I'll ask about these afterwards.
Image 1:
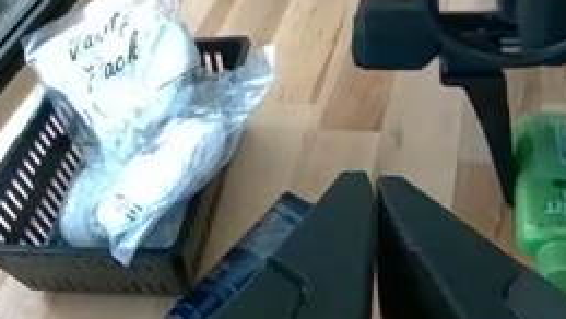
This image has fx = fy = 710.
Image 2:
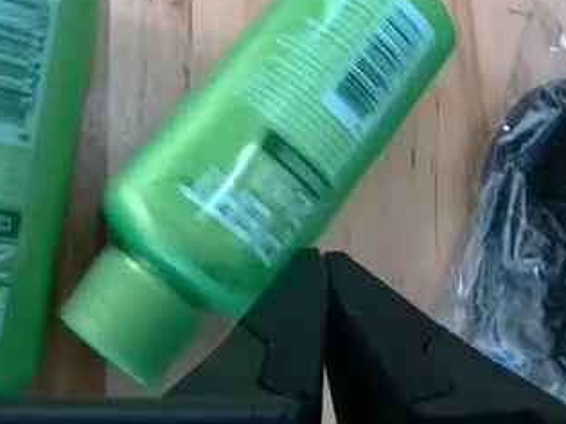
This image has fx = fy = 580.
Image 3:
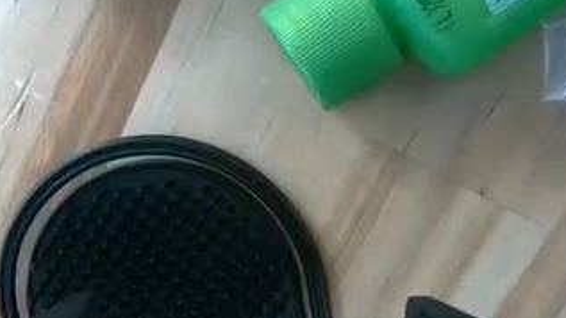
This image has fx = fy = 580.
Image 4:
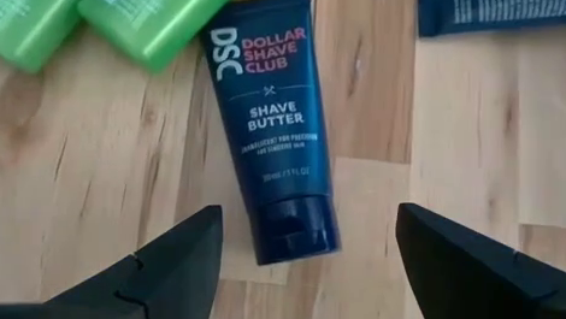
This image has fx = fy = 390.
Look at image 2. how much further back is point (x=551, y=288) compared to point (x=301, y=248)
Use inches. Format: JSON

{"value_in": 1.6}

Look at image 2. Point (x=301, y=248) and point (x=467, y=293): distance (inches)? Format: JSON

{"value_in": 2.2}

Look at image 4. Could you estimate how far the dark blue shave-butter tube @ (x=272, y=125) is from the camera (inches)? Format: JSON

{"value_in": 5.1}

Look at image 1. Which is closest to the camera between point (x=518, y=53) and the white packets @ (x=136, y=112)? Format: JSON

{"value": "point (x=518, y=53)"}

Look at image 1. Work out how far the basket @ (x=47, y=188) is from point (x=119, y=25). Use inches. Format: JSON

{"value_in": 3.9}

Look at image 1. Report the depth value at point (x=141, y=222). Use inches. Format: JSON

{"value_in": 12.1}

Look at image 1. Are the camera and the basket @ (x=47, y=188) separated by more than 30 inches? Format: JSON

{"value": false}

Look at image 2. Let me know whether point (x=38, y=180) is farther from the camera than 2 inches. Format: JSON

{"value": true}

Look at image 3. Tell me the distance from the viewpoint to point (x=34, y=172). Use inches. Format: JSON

{"value_in": 5.2}

